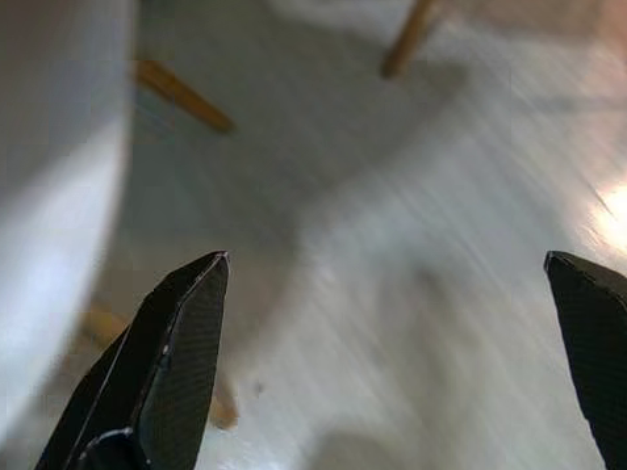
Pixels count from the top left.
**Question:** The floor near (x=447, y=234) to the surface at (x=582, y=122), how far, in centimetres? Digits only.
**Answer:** 25.7

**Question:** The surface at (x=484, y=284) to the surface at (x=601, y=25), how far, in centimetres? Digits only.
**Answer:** 45.9

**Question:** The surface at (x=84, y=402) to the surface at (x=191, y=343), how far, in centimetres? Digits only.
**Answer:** 1.9

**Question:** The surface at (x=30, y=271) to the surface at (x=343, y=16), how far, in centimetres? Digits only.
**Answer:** 68.8

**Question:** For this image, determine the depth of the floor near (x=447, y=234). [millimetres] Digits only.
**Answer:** 627

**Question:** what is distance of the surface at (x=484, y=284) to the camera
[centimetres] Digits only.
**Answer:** 60.7

